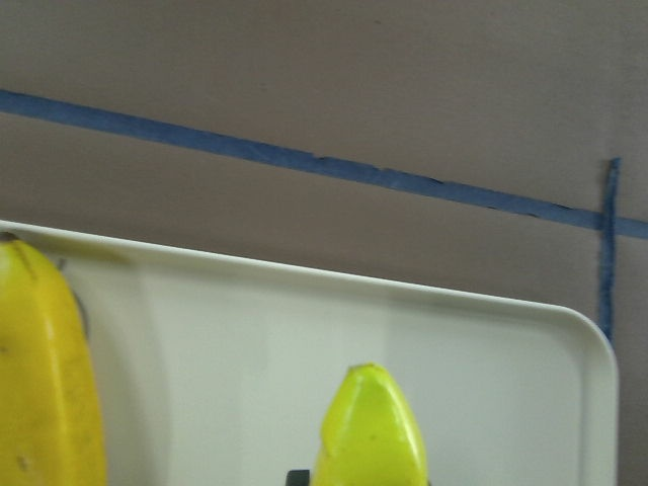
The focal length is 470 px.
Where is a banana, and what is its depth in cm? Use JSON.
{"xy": [372, 442], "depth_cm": 12.1}
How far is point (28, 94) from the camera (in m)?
0.21
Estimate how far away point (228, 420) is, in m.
0.21
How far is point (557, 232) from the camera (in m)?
0.25
